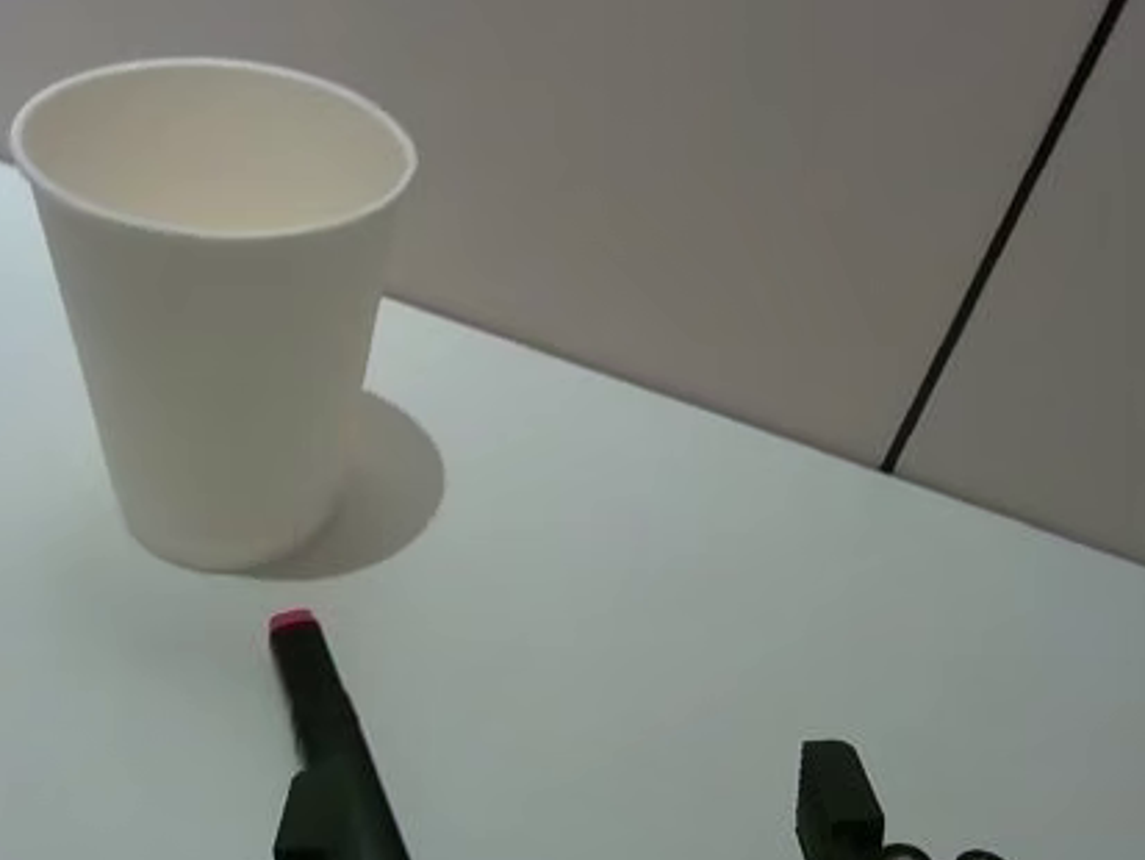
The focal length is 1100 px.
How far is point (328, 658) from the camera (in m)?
0.274
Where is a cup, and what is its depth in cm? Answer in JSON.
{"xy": [217, 195], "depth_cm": 29.5}
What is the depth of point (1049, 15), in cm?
28.5
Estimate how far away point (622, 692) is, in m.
0.298
